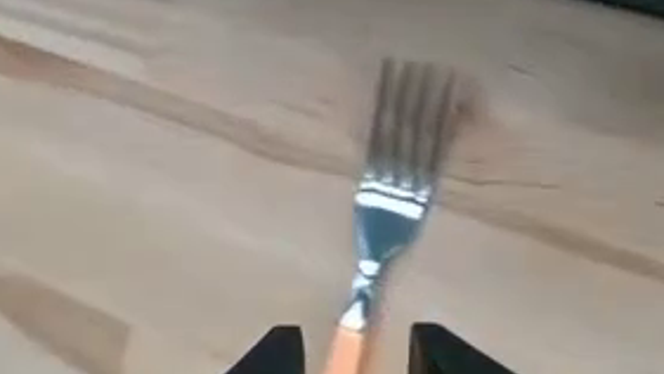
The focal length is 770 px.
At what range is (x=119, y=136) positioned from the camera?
11.79 inches

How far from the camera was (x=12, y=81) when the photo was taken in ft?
1.037

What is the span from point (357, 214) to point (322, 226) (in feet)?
0.047

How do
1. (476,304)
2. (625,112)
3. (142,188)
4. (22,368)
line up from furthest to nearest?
(22,368), (142,188), (476,304), (625,112)

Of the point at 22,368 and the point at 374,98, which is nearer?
the point at 374,98

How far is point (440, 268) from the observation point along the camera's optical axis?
0.844 feet

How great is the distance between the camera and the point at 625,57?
9.15 inches

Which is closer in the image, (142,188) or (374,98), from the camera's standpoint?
(374,98)

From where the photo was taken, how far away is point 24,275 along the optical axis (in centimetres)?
32.3

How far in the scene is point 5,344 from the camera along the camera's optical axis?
0.330 m

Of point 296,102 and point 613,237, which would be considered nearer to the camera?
point 613,237

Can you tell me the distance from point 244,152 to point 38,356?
0.445 feet

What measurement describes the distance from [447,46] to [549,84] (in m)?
0.034

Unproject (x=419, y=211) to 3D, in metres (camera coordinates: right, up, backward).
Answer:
(0.029, -0.009, -0.258)

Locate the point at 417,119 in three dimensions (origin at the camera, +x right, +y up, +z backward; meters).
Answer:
(0.028, 0.022, -0.256)

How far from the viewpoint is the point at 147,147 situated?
0.295m

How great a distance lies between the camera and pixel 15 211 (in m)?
0.321

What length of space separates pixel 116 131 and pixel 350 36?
103 mm

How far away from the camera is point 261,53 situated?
275 millimetres

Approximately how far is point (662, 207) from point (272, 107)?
0.131 meters

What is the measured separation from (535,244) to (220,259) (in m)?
0.115

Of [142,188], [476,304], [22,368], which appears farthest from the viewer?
[22,368]

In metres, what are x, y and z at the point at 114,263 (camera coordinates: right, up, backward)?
(-0.088, -0.031, -0.305)
